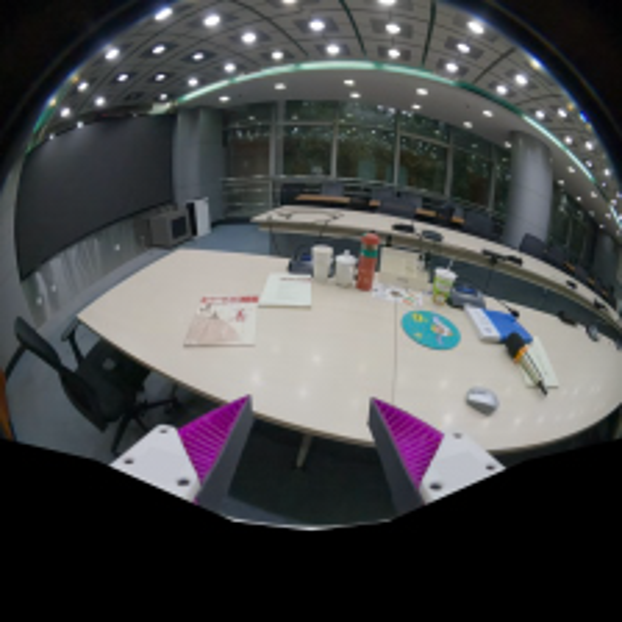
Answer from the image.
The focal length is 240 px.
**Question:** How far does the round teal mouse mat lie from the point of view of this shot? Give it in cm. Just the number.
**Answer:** 74.5

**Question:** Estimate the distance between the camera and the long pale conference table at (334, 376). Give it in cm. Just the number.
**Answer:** 57.4

